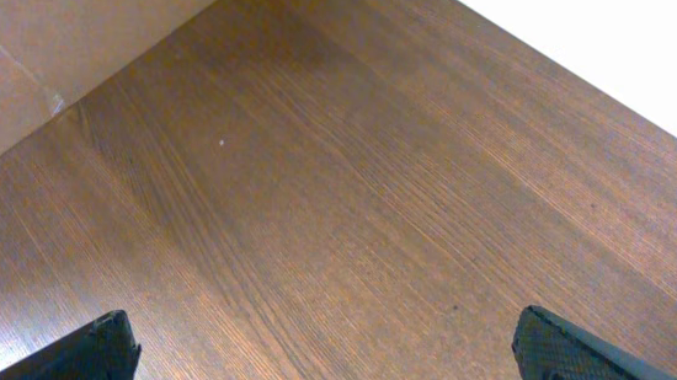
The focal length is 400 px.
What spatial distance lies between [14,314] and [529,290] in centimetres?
46.3

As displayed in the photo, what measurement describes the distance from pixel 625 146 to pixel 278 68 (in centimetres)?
37.3

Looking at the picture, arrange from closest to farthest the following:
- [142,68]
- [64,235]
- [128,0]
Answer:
1. [64,235]
2. [128,0]
3. [142,68]

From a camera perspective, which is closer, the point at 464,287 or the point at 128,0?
the point at 464,287

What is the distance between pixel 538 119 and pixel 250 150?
0.301 m

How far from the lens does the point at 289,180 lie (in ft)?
1.308

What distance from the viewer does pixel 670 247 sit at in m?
0.362

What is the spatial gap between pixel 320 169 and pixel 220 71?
172 millimetres

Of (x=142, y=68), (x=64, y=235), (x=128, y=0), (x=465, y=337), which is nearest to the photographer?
(x=465, y=337)

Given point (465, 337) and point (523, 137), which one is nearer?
point (465, 337)

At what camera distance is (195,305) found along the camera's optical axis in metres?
0.353

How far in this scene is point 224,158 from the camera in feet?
1.347

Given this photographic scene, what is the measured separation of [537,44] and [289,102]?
0.287 meters

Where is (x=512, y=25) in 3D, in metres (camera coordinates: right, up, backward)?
(0.200, 0.190, -0.460)

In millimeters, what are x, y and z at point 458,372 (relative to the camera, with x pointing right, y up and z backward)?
(98, -148, -326)

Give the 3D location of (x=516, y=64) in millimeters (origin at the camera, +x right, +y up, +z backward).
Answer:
(198, 140, -447)

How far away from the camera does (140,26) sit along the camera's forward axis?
1.460 feet

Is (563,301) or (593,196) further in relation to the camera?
(593,196)

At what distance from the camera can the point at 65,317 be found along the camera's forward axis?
351 mm

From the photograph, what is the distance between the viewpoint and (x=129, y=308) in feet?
1.159

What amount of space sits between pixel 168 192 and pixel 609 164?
0.439 metres

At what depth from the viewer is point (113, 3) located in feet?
1.335

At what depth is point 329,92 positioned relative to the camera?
43.9 cm
